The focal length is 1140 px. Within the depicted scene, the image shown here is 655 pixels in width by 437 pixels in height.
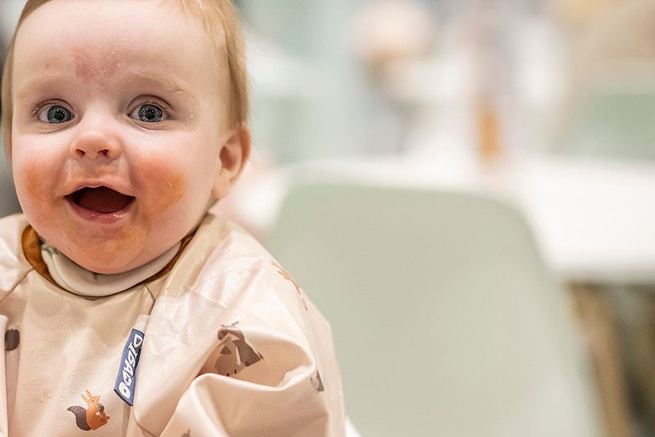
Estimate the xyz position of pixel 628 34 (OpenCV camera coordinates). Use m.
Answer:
(0.68, -0.41, 2.66)

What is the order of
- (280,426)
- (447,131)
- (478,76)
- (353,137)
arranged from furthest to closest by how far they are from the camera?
(353,137), (447,131), (478,76), (280,426)

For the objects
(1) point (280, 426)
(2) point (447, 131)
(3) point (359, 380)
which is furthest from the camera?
(2) point (447, 131)

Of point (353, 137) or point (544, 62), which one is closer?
point (544, 62)

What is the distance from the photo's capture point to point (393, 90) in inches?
185

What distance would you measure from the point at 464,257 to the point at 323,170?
0.60 metres

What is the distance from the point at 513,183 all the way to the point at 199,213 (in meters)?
1.37

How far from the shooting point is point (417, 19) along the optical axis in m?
4.75

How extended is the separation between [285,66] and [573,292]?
329cm

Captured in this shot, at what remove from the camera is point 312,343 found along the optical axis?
24.8 inches

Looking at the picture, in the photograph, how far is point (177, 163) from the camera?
607mm

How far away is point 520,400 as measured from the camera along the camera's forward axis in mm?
1190

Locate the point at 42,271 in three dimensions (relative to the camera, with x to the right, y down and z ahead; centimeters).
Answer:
(-17, 3, 65)

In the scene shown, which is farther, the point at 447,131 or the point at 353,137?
the point at 353,137

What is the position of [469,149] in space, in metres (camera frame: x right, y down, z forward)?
(0.29, -0.14, 2.35)

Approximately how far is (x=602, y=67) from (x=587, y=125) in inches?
8.4

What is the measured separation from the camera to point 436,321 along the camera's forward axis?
1.17 meters

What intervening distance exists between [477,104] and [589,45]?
0.87m

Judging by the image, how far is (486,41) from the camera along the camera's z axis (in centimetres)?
194

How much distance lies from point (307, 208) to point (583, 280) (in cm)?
49

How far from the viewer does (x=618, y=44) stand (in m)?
2.69

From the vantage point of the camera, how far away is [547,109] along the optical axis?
3.54 metres

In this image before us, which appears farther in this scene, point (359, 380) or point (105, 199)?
point (359, 380)
